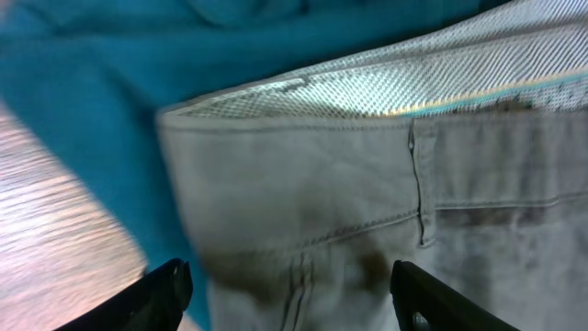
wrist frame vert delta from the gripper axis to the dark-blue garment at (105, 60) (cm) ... up 6.1
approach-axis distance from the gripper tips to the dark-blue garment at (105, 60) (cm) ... 3.5
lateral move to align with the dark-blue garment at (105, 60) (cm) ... left 6.4
